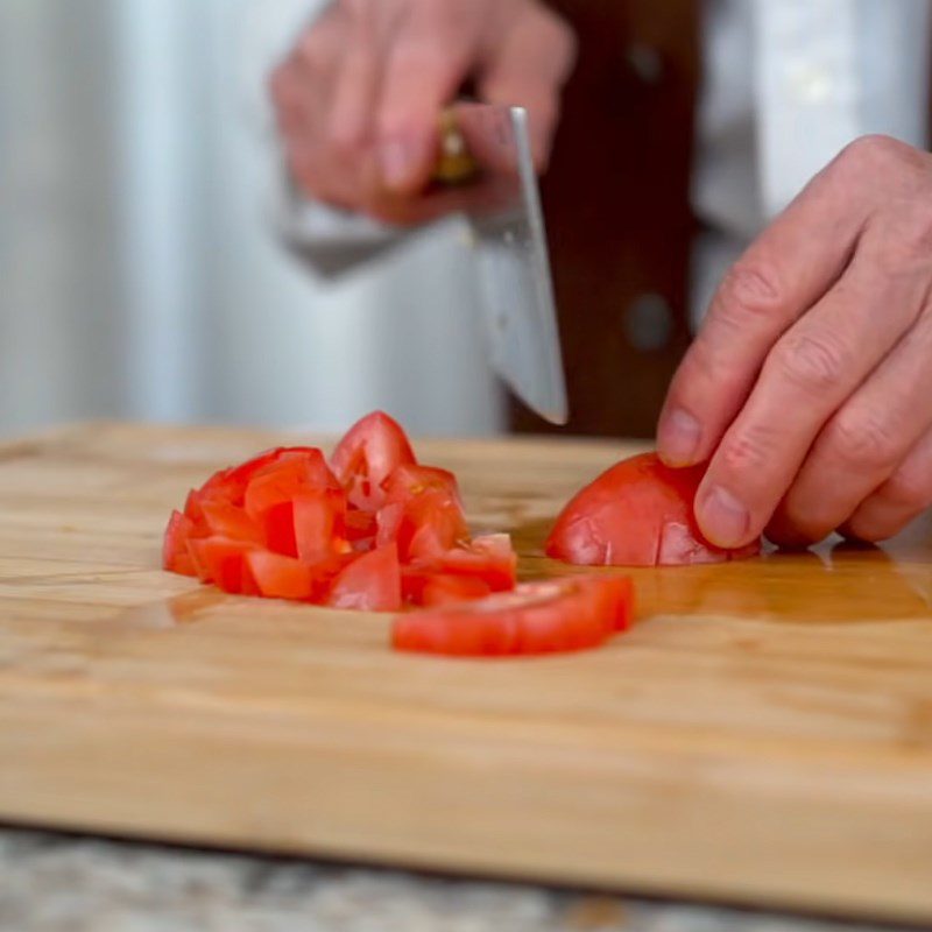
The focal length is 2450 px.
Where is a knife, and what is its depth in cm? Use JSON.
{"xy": [507, 247], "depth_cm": 89.2}
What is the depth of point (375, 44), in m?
1.035
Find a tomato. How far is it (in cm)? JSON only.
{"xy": [520, 620], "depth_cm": 62.6}
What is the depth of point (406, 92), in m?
0.957
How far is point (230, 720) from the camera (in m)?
0.583
